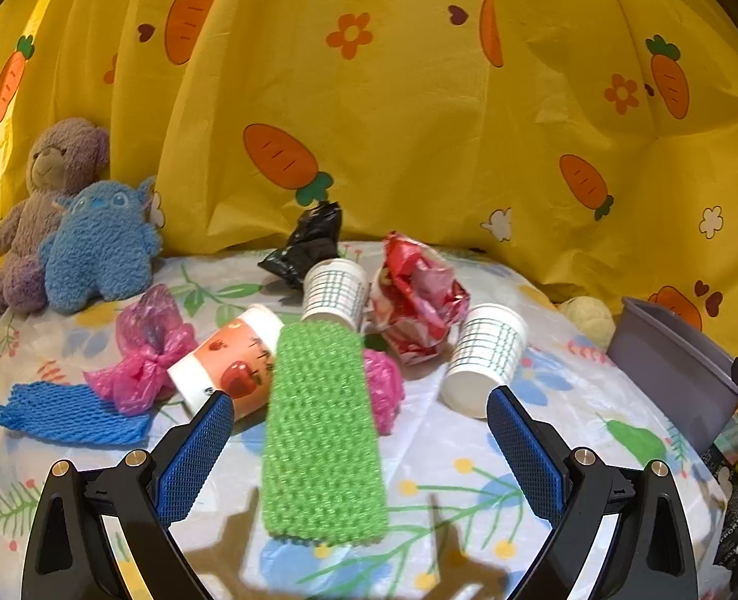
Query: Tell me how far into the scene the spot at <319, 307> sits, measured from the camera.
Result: 26.0 centimeters
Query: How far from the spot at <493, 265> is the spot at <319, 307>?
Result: 34.0 centimeters
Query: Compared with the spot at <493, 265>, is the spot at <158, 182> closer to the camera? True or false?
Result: true
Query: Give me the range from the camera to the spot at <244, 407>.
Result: 18.1 centimeters
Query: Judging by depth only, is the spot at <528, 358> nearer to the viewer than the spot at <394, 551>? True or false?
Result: false
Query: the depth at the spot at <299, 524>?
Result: 11.8 centimeters
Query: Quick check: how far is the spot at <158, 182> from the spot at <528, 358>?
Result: 51.9 centimeters
